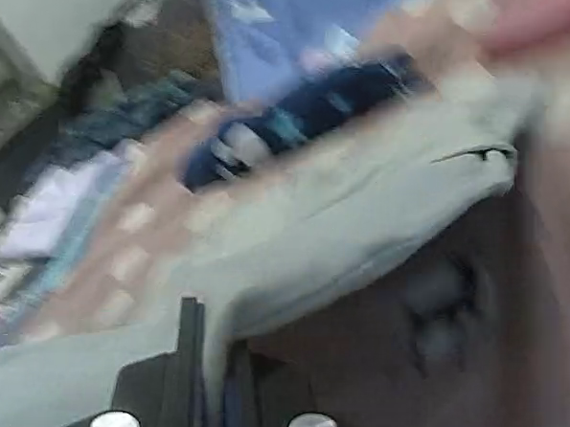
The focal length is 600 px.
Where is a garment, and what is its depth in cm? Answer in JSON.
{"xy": [321, 104], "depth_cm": 77.3}
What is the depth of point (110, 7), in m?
2.044
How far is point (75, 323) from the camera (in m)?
0.855
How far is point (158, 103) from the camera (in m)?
1.629
